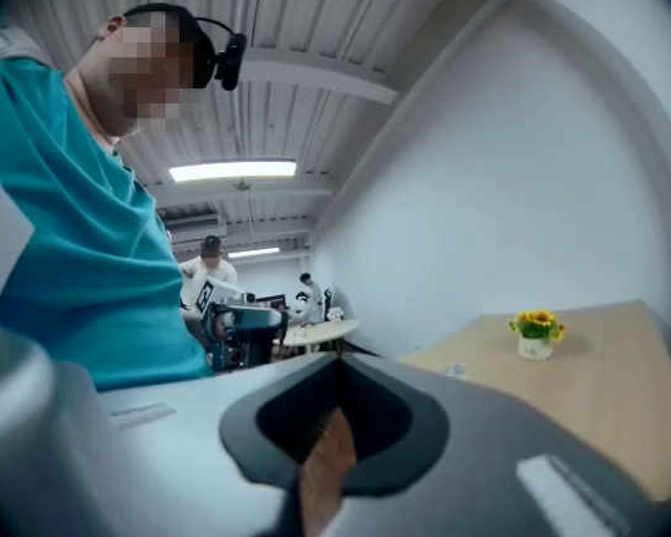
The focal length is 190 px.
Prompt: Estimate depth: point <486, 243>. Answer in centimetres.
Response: 105.2cm.

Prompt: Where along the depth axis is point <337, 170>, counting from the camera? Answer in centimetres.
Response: 260.9cm.

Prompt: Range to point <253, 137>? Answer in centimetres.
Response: 179.2cm.

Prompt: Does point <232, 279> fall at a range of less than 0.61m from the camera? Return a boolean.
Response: False

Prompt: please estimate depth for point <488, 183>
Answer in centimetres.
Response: 94.5cm.

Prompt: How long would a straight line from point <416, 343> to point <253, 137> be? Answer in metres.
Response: 2.920m.

